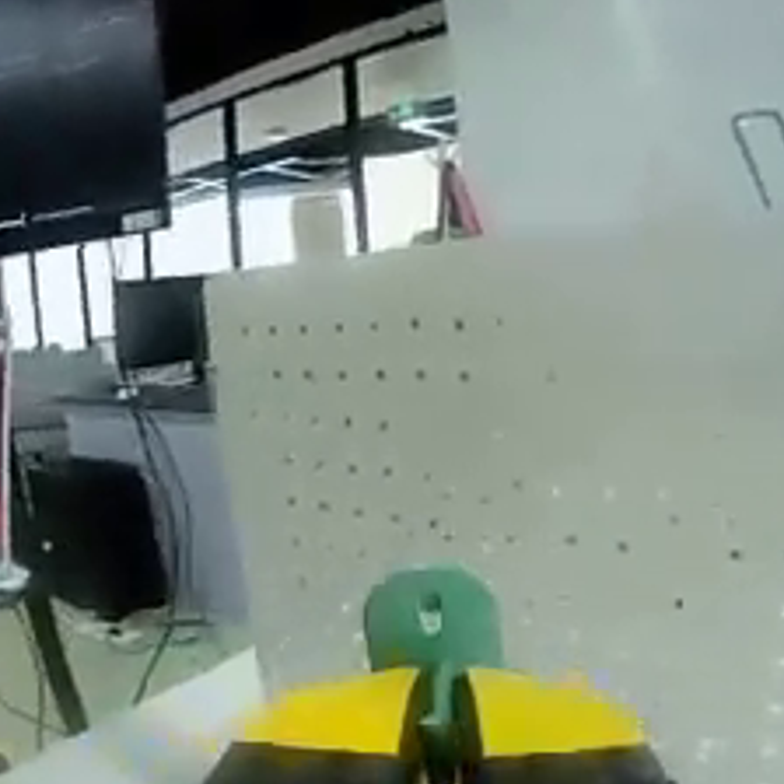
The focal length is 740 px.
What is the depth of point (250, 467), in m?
0.45
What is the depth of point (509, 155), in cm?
287.7
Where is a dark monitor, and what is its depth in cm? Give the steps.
Location: (155, 313)
Edges: (158, 282), (162, 369)
Apparent span = sqrt((162 - 158)^2 + (369 - 282)^2) = 87 px
Physical span: about 35.7 cm
Depth = focal length * physical span / apparent span = 740 * 35.7 / 87 = 303.7 cm
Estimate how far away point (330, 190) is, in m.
4.46
